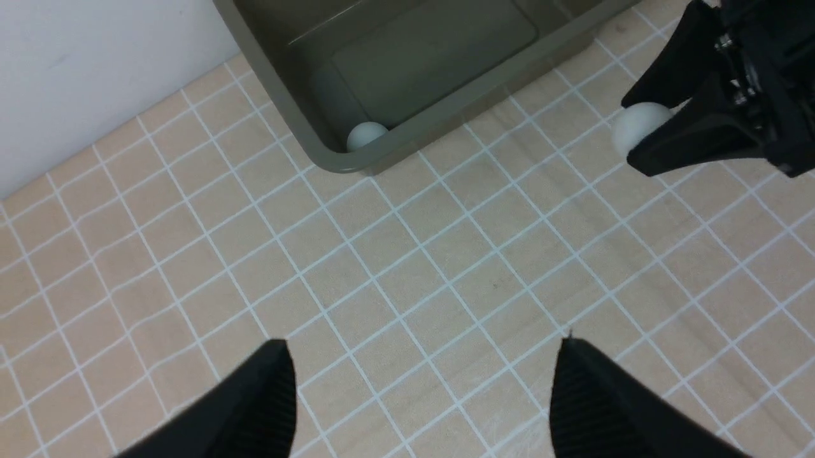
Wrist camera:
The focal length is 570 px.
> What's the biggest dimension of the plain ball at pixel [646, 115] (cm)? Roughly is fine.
4 centimetres
